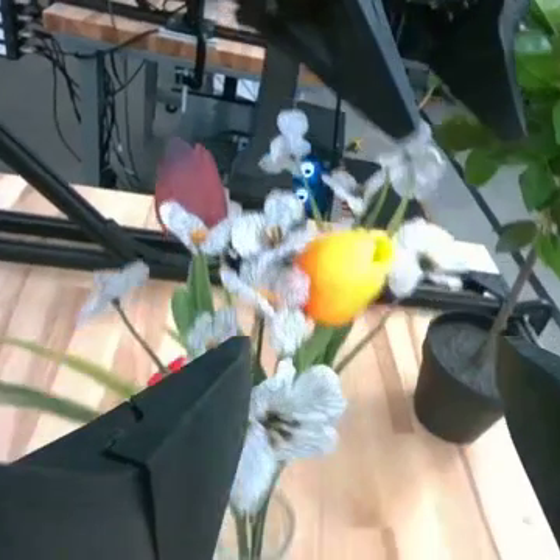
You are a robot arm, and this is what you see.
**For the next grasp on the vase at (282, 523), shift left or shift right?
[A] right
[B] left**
B

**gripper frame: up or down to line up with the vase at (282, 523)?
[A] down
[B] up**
A

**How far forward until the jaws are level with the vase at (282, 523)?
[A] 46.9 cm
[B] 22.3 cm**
B

